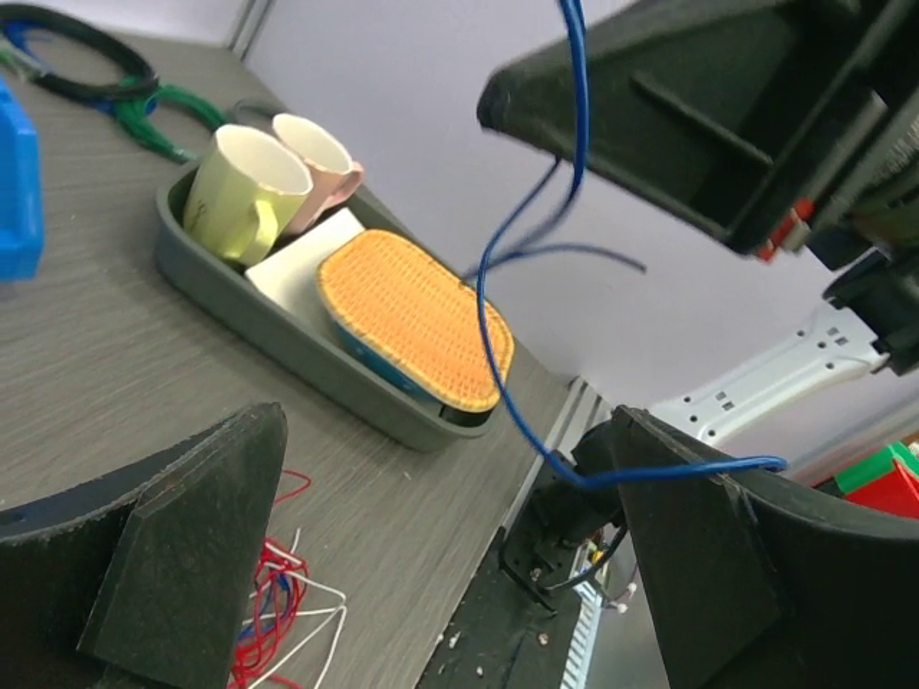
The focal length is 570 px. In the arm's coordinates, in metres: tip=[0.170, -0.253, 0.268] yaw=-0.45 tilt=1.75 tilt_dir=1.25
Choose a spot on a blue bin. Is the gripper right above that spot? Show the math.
Blue bin: pixel (20, 175)
Where the gripper would land: below the image
Offset right in the image ≈ -0.195 m
Offset up in the image ≈ 0.215 m
Image right, in the arm's axes = (cos(yaw), sin(yaw)) = (cos(-0.45), sin(-0.45)) = (0.900, -0.435)
Image up, in the arm's axes = (-sin(yaw), cos(yaw)) = (0.435, 0.900)
Move = offset right · image right + offset up · image up = -0.195 · (0.900, -0.435) + 0.215 · (0.435, 0.900) = (-0.082, 0.278) m
Goal = tip + move = (0.170, -0.253) + (-0.082, 0.278) = (0.088, 0.025) m
Distance to move = √((-0.082)² + 0.278²) = 0.290 m
Lined up (within 0.02 m)? 0.290 ≥ 0.02, so no
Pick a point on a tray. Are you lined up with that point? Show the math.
Tray: pixel (425, 427)
Where the gripper would land: below the image
Offset right in the image ≈ 0.124 m
Offset up in the image ≈ 0.234 m
Image right, in the arm's axes = (cos(yaw), sin(yaw)) = (cos(-0.45), sin(-0.45)) = (0.900, -0.435)
Image up, in the arm's axes = (-sin(yaw), cos(yaw)) = (0.435, 0.900)
Move = offset right · image right + offset up · image up = 0.124 · (0.900, -0.435) + 0.234 · (0.435, 0.900) = (0.213, 0.157) m
Goal = tip + move = (0.170, -0.253) + (0.213, 0.157) = (0.383, -0.096) m
Distance to move = √(0.213² + 0.157²) = 0.265 m
Lined up (within 0.02 m)? 0.265 ≥ 0.02, so no
